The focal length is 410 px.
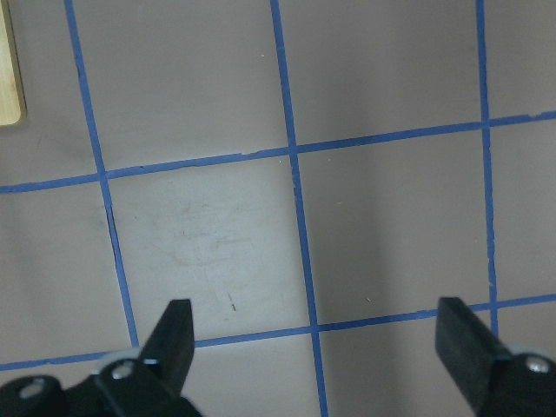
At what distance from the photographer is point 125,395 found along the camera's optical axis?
0.293 ft

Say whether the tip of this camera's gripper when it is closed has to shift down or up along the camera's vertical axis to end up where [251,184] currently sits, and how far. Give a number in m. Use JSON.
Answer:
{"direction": "up", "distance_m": 0.067}

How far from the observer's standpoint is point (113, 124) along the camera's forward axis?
494mm

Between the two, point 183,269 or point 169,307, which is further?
point 183,269

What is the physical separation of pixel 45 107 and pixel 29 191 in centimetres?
10.7

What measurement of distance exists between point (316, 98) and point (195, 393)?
0.42 metres

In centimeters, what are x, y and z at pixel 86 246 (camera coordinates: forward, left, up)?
(51.9, 25.5, -5.0)

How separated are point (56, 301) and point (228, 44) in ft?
1.30

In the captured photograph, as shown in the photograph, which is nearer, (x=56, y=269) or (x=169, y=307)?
(x=169, y=307)

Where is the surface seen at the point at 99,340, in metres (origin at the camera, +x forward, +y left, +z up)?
(0.541, 0.248, -0.178)

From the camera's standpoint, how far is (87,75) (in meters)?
0.48

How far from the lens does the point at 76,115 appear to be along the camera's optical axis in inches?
19.32

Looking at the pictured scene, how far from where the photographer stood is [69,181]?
1.655 feet

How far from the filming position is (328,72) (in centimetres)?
48.7

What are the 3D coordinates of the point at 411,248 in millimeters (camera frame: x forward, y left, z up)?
(526, -163, -54)

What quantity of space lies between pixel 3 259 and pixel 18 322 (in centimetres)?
8.8

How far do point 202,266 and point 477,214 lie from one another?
1.179 feet

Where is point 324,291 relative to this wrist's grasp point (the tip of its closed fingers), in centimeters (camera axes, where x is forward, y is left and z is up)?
(37.5, -4.0, -7.2)

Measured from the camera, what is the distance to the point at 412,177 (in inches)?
20.11

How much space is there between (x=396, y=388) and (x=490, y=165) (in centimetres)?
32.4

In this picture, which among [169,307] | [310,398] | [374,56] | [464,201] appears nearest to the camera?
[169,307]

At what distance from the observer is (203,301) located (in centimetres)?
53.4

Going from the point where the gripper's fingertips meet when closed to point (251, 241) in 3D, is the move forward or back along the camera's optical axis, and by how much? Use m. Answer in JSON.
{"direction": "forward", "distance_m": 0.362}

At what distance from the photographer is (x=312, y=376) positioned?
55.5 cm

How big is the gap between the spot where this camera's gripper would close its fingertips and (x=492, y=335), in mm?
65

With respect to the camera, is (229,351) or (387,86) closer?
(387,86)

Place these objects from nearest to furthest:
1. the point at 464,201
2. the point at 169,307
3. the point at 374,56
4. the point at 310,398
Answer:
the point at 169,307 < the point at 374,56 < the point at 464,201 < the point at 310,398
